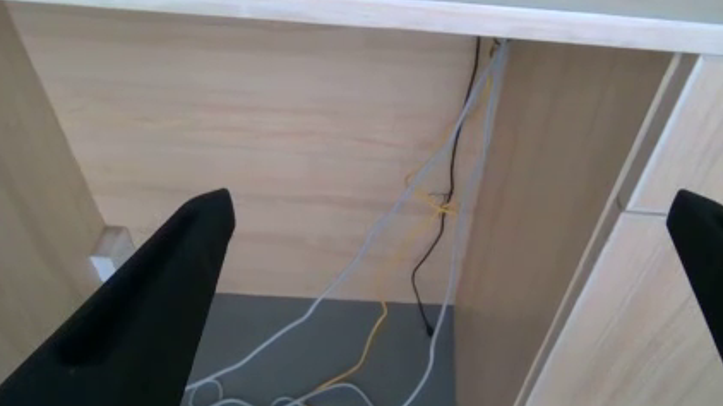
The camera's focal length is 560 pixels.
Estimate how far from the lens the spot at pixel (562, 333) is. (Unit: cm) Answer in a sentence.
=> Looking through the camera, the spot at pixel (562, 333) is about 53.9 centimeters away.
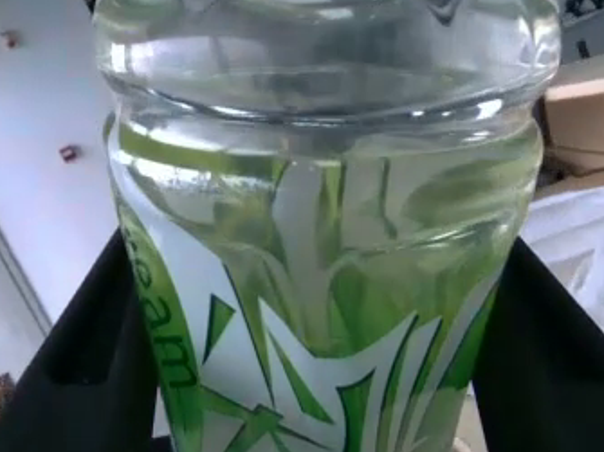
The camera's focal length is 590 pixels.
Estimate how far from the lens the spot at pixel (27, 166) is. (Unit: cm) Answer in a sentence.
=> Looking through the camera, the spot at pixel (27, 166) is about 343.5 centimeters away.
